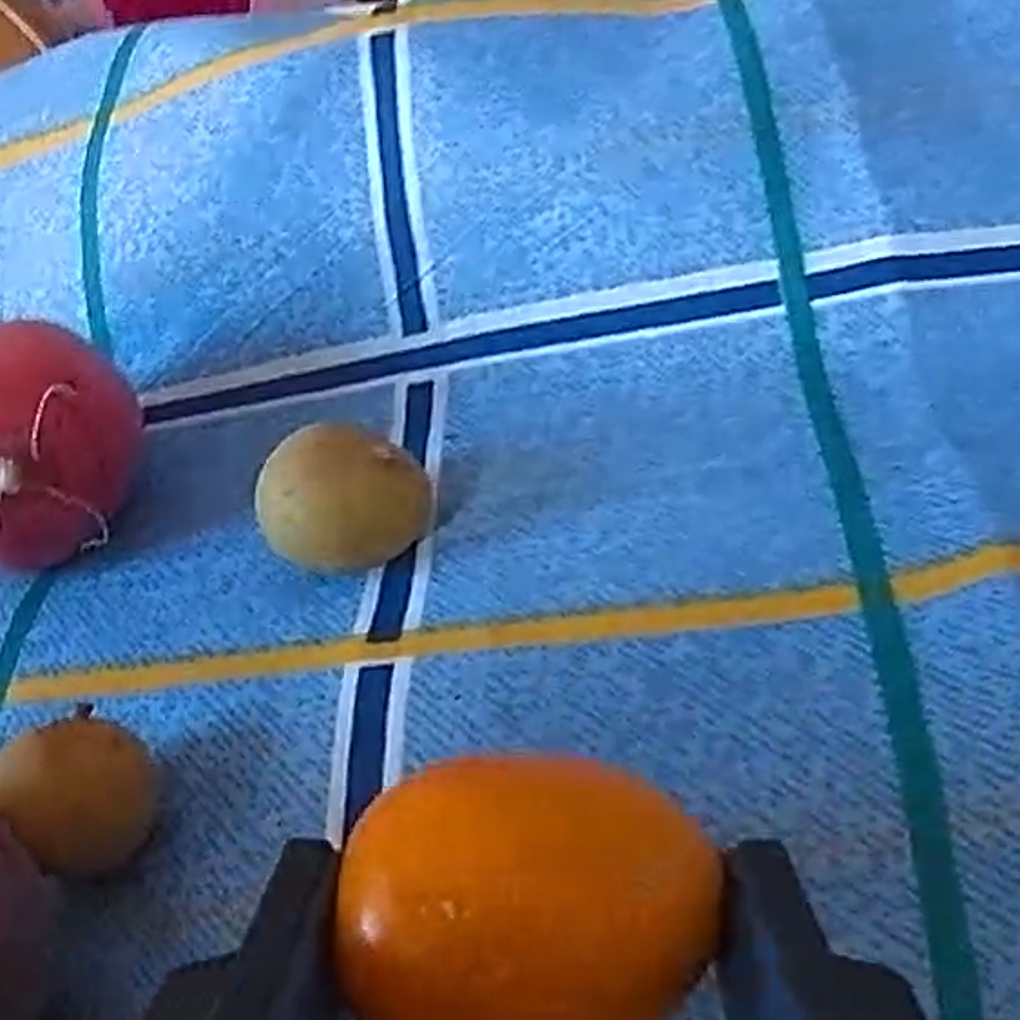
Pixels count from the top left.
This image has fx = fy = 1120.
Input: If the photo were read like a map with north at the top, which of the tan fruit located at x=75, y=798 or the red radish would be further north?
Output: the red radish
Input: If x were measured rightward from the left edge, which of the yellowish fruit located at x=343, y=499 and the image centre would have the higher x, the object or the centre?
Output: the centre
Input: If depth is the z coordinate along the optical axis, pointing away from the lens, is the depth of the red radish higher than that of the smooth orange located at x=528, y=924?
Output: yes
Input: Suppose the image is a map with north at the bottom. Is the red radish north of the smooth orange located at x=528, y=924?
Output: no
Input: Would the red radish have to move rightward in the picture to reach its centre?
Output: yes
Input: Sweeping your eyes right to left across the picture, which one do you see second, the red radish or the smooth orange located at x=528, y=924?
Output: the red radish
